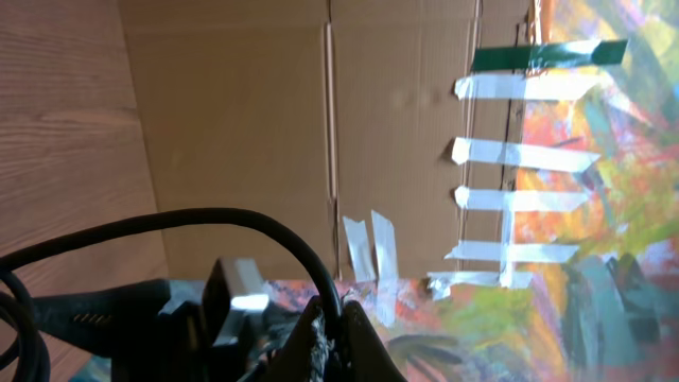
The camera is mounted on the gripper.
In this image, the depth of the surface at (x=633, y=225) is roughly 82.9 cm.
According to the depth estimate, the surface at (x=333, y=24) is 71.9 cm from the camera.
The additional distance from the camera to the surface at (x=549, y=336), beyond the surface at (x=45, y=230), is 39.7 cm.
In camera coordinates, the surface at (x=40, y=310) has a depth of 19.2 cm.
